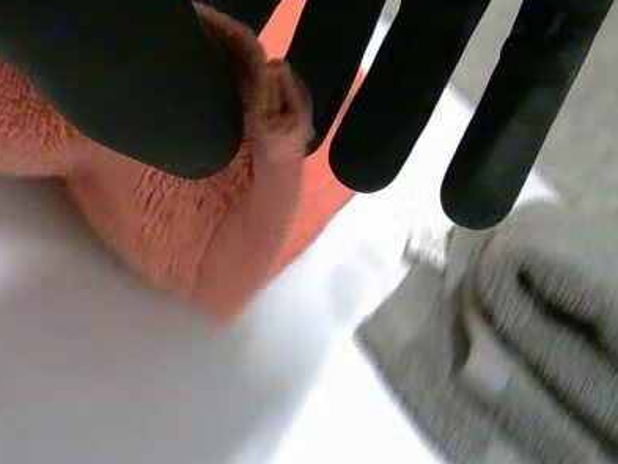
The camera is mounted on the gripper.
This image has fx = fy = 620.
What's the depth of the point at (x=250, y=390) in this frame?

approx. 21.2 centimeters

I'm trying to figure out if the point at (x=297, y=340) or the point at (x=338, y=290) is closer to the camera. Which?

the point at (x=297, y=340)

Tell me how far it is between the point at (x=442, y=449) and the point at (x=29, y=382).

approx. 16.0 centimeters

Between the point at (x=29, y=382) and the point at (x=376, y=202), which is further from where the shot was taken?

the point at (x=376, y=202)

As seen in the photo, which lies farther from the camera: the point at (x=158, y=422) or the point at (x=442, y=449)?

the point at (x=442, y=449)

